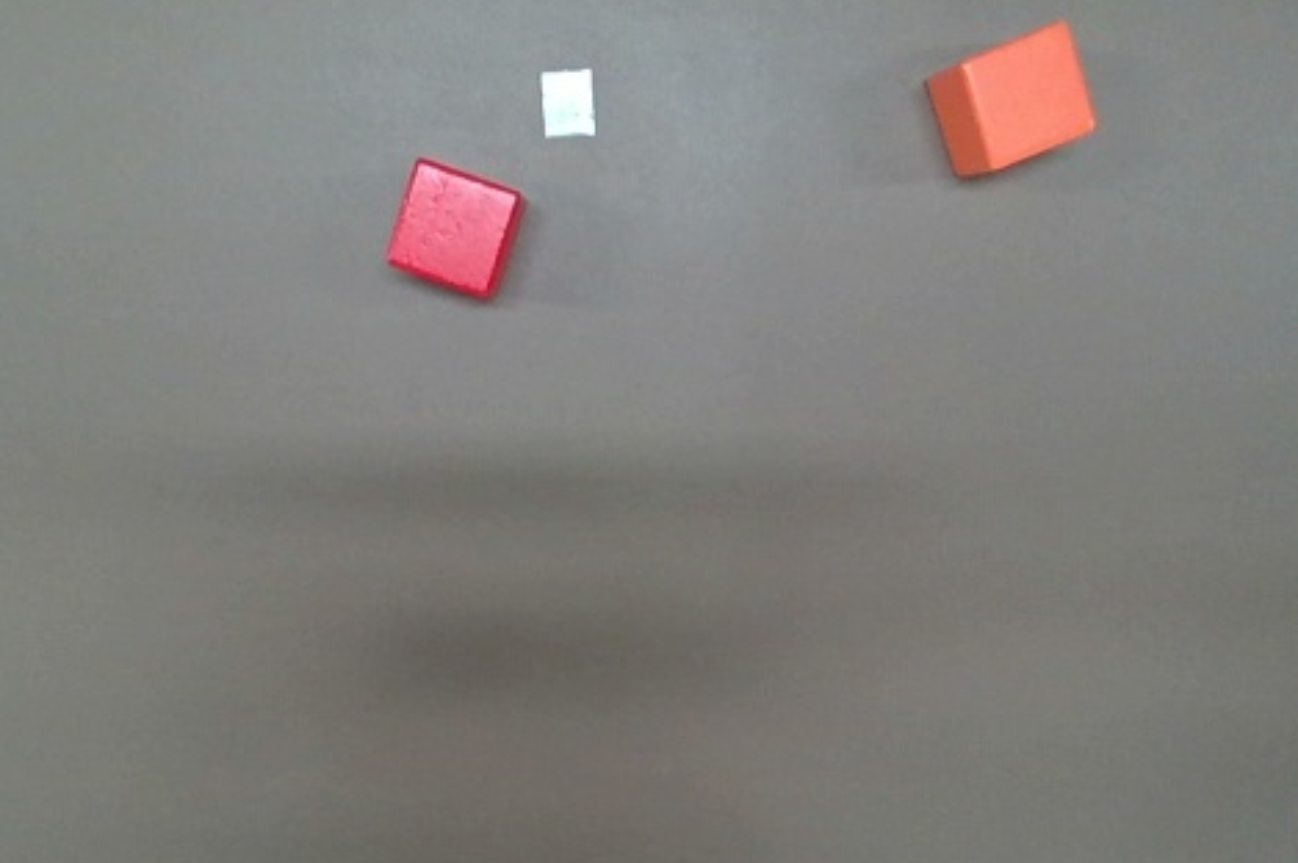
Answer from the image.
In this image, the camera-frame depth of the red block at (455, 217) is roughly 48.5 centimetres.
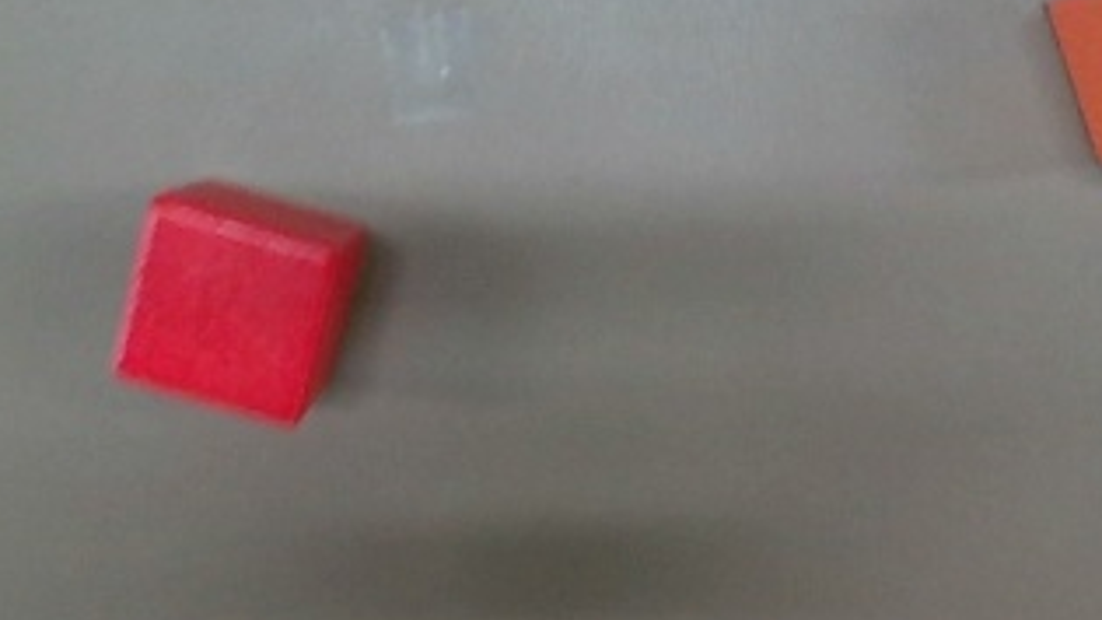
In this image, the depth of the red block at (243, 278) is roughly 34.5 centimetres.
